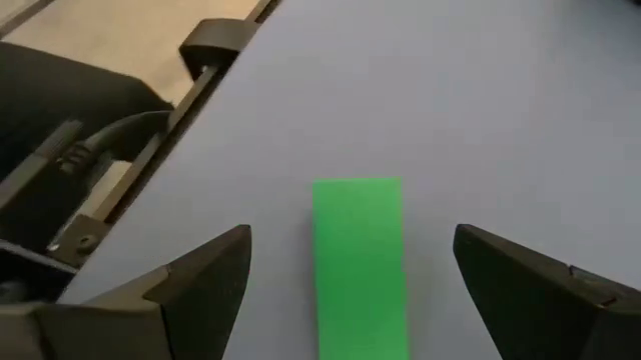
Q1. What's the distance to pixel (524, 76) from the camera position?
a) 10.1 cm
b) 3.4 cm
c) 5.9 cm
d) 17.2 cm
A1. d)

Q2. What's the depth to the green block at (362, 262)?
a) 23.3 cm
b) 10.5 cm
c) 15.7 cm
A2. b)

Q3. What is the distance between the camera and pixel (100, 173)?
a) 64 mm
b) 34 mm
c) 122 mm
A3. c)

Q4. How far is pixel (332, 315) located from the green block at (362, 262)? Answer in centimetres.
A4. 1.9 cm

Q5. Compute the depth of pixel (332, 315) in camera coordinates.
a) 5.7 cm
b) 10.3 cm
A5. b)

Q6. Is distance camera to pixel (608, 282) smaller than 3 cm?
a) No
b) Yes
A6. a)

